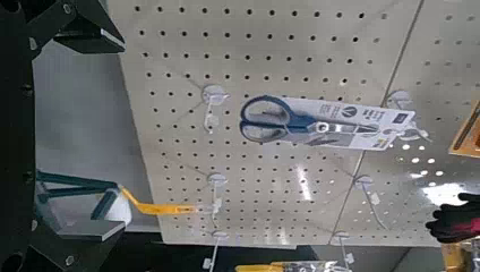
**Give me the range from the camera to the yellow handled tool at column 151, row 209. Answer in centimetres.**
About 40.9 cm

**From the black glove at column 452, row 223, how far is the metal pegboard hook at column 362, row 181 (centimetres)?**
About 14.1 cm

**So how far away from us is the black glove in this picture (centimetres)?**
About 38.5 cm

